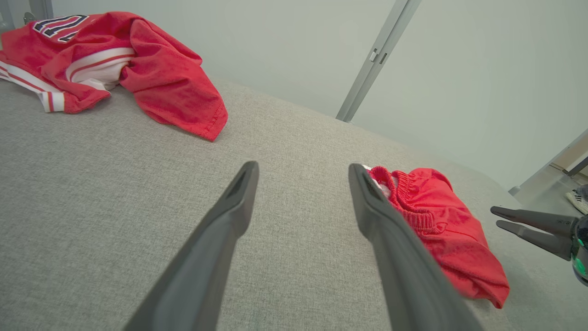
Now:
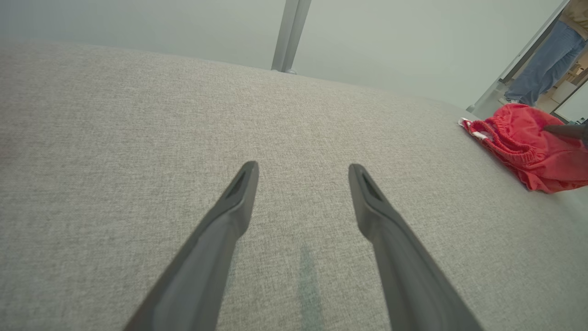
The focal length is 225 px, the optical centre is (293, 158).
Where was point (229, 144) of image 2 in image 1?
[319, 155]
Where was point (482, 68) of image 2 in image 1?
[532, 153]
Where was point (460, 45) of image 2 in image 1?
[509, 128]
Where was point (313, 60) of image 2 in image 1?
[371, 118]
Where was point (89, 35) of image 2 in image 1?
[222, 73]
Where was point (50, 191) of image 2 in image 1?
[246, 153]
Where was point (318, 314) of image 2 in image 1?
[356, 239]
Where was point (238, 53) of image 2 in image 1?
[315, 102]
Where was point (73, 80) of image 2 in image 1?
[244, 105]
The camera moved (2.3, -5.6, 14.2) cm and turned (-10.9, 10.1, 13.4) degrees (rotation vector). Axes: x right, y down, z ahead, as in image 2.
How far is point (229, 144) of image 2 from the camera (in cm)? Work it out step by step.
Match in image 1: (319, 155)
Lens distortion: small
With the camera's turn undone = (319, 155) rotated by (10.9, -10.1, -13.4) degrees = (273, 111)
Shift in x = 273 - 229 = 44 px
Pixels from centre = 273 - 293 = -20 px
Depth = (focal length * move right - pixels from centre * move ahead) / shift = (225 * 2.3 - (-20) * 14.2) / 44 = (517.5 - (-284)) / 44 = 801.5 / 44 = 18.2 cm
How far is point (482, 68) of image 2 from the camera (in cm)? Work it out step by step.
Match in image 1: (532, 153)
Lens distortion: too large to triangulate
Depth by eye: about 86.9 cm
